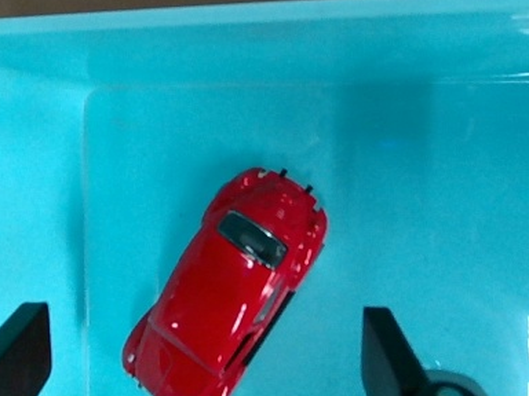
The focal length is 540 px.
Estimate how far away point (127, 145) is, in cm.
24.5
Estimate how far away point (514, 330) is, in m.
0.201
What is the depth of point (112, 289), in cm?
24.7
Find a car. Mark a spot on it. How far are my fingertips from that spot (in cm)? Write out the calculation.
Where the fingertips would meet: pixel (210, 318), depth ≈ 16.4 cm
Car: pixel (240, 270), depth ≈ 18.7 cm
Ahead = object depth - fingertip depth = 18.7 - 16.4 = 2.3 cm
Right of the fingertips ≈ 0.9 cm
Down from the fingertips ≈ -0.9 cm
Distance = sqrt(ahead^2 + right^2 + down^2) = sqrt(2.3^2 + 0.9^2 + (-0.9)^2) = 2.6 cm
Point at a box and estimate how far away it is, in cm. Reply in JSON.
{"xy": [485, 139], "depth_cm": 20.5}
